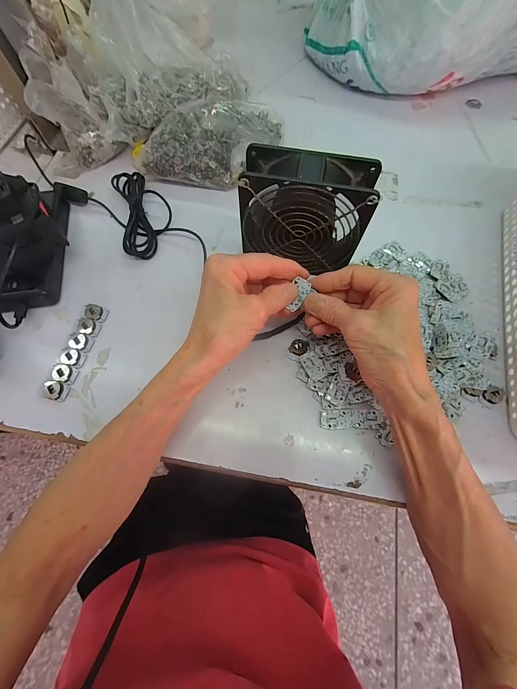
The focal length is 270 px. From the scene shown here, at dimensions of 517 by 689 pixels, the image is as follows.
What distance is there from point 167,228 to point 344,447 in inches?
12.79

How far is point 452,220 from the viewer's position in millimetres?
362

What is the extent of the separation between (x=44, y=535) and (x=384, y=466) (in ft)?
0.921

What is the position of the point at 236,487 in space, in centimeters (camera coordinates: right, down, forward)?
(-3.9, 25.6, 48.9)

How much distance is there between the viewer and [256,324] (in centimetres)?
21.4

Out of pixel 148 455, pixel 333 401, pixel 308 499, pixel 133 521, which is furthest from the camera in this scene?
pixel 308 499

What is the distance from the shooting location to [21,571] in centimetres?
19.2

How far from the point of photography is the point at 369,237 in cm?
34.7

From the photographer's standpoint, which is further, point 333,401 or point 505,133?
point 505,133

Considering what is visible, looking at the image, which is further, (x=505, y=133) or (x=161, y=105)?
(x=505, y=133)

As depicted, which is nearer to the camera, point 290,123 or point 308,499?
point 290,123

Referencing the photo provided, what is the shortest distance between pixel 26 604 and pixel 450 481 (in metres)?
0.305

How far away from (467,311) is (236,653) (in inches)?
18.03

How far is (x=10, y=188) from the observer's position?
10.62 inches

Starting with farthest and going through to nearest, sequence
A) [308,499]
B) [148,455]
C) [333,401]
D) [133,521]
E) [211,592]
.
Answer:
1. [308,499]
2. [133,521]
3. [211,592]
4. [333,401]
5. [148,455]

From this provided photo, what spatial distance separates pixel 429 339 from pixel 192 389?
0.245 meters

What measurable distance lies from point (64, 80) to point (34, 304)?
0.888 ft

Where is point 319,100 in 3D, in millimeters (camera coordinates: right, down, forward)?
(99, -394, 443)

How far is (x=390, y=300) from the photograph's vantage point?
0.206 m

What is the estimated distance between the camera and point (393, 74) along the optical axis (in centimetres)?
40.1

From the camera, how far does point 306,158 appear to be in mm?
228

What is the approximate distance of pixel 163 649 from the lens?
292 mm

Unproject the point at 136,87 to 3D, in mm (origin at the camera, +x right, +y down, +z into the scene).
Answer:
(-153, -324, 346)
